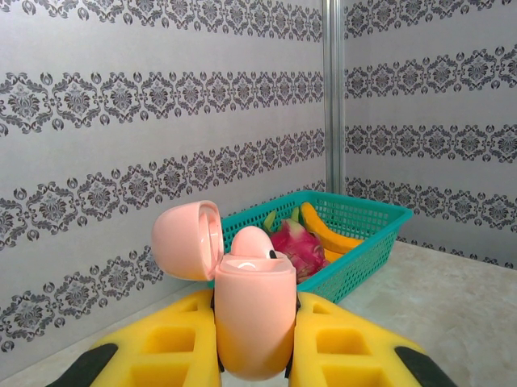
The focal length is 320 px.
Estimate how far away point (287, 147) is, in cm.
72.5
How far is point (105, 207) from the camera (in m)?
0.47
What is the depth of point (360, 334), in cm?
6.7
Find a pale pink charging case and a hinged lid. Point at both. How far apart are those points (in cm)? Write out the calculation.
Pale pink charging case: pixel (254, 322), depth ~ 7.0 cm
Hinged lid: pixel (187, 240), depth ~ 8.1 cm
Offset across the image ~ 2.4 cm
Depth offset = 8.1 - 7.0 = 1.1 cm
Total distance = sqrt(offset across the image**2 + depth offset**2) = sqrt(2.4**2 + 1.1**2) = 2.6 cm
